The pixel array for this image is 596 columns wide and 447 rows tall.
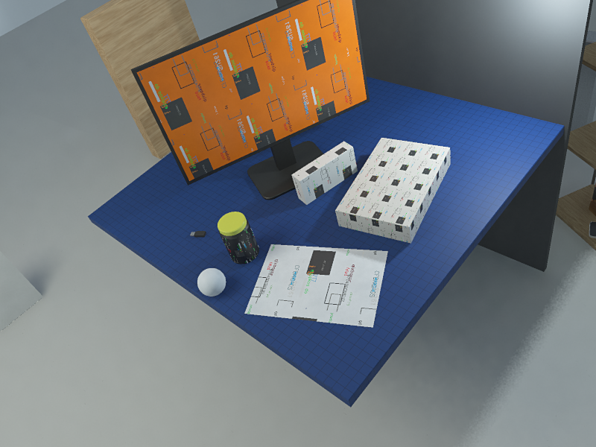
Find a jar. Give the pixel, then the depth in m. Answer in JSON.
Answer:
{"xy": [238, 238], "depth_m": 1.248}

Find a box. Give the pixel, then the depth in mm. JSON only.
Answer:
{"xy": [325, 173], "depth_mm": 1397}

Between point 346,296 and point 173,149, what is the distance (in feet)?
1.864

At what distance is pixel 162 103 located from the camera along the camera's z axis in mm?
1249

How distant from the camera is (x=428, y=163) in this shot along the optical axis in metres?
1.342

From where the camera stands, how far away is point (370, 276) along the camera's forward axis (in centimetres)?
120.7

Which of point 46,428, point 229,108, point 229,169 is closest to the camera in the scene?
point 229,108

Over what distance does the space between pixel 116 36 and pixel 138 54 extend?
13.6 cm

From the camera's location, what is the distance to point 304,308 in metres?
1.186

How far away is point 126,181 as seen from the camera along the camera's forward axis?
2.763 m

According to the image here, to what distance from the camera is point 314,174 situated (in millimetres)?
1377

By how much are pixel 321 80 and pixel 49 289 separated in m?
1.623

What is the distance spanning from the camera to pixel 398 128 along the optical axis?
156.0 centimetres

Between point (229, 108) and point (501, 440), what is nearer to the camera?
point (229, 108)

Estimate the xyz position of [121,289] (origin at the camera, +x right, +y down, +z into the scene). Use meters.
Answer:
(-0.740, 0.277, 2.228)

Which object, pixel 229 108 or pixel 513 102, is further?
pixel 513 102

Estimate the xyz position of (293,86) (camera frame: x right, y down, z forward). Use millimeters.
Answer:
(-11, -353, 1370)

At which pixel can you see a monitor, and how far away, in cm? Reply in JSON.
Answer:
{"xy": [258, 91], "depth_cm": 133.6}

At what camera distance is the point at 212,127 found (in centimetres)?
134.2

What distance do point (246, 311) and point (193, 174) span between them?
1.355ft
